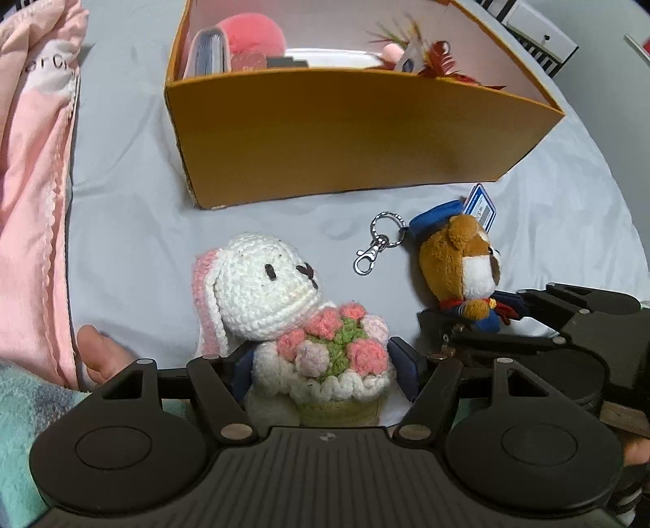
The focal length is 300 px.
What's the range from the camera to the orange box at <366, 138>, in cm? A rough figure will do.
18 centimeters
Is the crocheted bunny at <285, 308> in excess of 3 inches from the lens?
yes
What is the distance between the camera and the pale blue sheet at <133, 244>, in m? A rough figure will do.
0.19 meters
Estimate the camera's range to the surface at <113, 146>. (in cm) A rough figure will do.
21 centimeters
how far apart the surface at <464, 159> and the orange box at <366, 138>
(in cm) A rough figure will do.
10 centimeters
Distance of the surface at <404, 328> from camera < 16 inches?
yes
